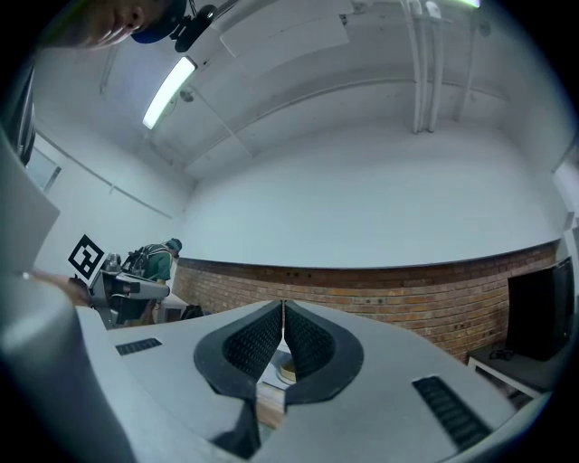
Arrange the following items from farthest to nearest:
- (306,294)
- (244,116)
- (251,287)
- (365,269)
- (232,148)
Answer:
(232,148) → (244,116) → (251,287) → (306,294) → (365,269)

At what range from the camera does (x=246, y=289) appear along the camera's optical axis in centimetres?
130.1

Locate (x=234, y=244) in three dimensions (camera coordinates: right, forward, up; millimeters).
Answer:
(-587, 1416, -136)

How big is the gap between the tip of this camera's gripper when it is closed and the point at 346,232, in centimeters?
97.7

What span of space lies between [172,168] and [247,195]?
2.116 metres

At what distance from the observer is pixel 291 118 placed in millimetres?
1457

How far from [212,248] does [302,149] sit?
1683 millimetres

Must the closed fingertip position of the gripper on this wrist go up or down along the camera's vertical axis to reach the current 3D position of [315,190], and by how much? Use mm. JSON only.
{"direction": "up", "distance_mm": 448}

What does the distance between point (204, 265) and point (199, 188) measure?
1738 mm

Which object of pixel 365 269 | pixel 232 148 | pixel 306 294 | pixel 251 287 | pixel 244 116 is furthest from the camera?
pixel 232 148

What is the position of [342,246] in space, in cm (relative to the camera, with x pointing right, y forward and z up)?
(39.1, 95.5, -10.5)

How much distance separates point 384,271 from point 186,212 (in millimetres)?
3233

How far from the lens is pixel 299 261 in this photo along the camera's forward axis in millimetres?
1045

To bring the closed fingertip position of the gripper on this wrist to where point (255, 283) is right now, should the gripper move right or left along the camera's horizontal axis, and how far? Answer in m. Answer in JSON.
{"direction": "left", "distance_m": 0.324}

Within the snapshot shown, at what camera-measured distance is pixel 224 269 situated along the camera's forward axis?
1.534 metres

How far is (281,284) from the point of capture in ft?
3.847

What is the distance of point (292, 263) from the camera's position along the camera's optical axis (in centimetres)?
106.5

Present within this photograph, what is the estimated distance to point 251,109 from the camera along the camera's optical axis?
1390 millimetres

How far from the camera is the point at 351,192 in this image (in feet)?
3.552

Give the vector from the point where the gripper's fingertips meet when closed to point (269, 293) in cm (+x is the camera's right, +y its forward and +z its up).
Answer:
(-17.5, 108.0, -51.3)

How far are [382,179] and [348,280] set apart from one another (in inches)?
35.40

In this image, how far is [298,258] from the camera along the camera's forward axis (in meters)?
1.061

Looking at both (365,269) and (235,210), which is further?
(235,210)

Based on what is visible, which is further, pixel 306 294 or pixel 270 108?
pixel 270 108

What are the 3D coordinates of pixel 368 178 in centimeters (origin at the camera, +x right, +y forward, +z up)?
(70.5, 105.9, 47.4)

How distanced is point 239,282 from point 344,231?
1.163 m

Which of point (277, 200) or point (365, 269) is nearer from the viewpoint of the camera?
point (365, 269)
